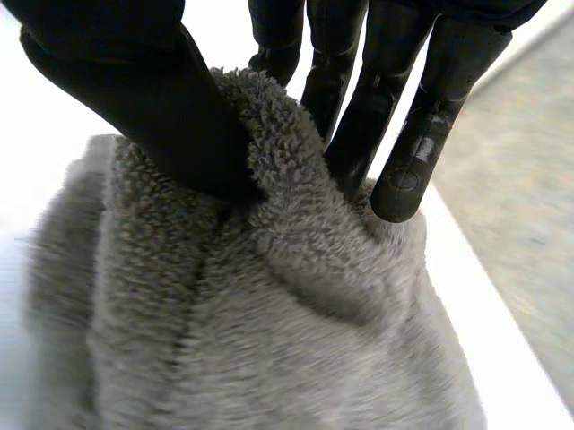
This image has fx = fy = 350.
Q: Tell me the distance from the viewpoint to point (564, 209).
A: about 22.8in
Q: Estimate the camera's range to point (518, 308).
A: about 22.8in
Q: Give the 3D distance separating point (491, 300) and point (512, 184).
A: about 9.2in
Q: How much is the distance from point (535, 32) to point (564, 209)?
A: about 15.0in
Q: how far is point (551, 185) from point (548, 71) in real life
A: about 9.5in
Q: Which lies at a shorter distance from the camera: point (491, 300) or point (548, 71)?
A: point (491, 300)
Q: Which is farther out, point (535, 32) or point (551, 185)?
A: point (535, 32)
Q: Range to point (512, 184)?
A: about 25.8in
